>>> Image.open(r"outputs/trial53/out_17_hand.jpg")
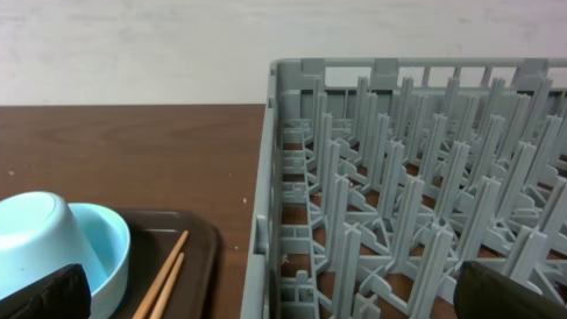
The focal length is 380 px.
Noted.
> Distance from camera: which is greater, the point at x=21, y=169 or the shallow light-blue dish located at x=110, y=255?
the point at x=21, y=169
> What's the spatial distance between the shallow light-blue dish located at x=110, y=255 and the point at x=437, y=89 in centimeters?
42.8 centimeters
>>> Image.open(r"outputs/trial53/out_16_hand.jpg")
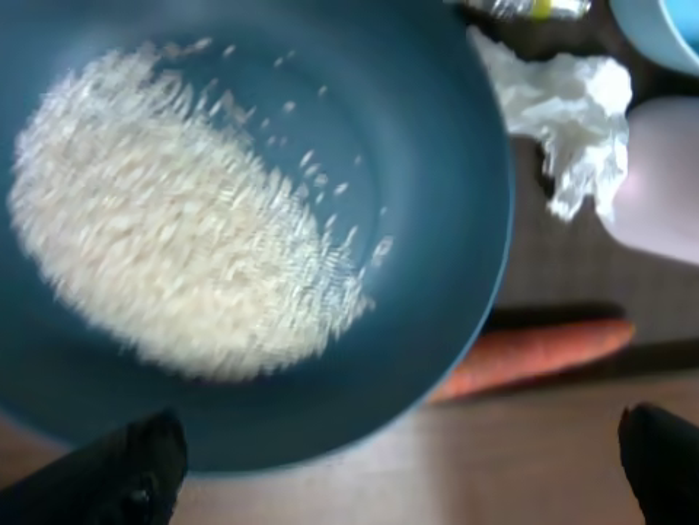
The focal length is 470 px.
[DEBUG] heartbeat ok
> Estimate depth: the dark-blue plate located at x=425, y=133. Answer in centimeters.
18.8 centimeters
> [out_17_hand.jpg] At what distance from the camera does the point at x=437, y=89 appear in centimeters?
49.8 centimeters
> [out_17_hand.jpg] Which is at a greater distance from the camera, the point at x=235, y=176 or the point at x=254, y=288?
the point at x=235, y=176
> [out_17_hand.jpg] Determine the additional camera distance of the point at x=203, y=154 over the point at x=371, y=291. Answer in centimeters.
18.9 centimeters
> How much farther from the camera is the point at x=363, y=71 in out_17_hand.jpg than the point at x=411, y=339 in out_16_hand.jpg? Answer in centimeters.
31.1 centimeters
